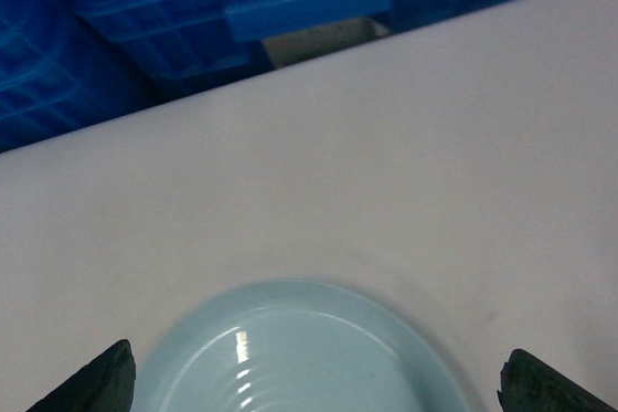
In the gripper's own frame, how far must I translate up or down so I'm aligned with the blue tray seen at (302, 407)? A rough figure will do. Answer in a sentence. In gripper coordinates, the vertical correction needed to align with the blue tray seen at (302, 407) is 11 centimetres down.
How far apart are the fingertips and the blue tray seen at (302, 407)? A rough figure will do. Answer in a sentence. The gap between the jaw tips and the blue tray seen at (302, 407) is about 14 centimetres.
